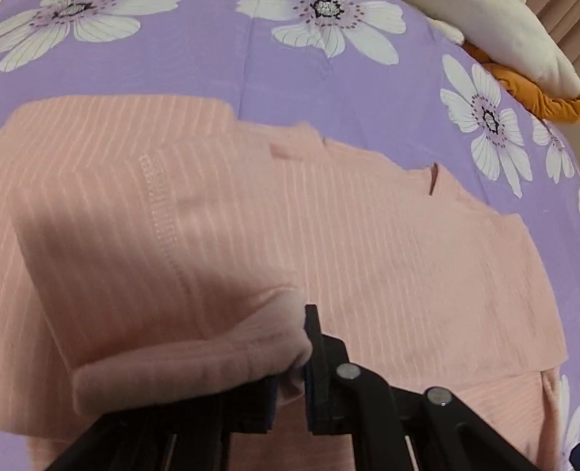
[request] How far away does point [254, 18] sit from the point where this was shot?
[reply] roughly 10.5 in
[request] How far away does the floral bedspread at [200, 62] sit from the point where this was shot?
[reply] roughly 7.6 in
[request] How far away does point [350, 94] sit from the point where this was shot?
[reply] roughly 9.4 in
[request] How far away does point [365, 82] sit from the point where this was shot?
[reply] roughly 10.3 in
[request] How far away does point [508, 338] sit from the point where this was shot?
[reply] roughly 6.1 in
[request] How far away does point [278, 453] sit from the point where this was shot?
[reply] roughly 3.5 in
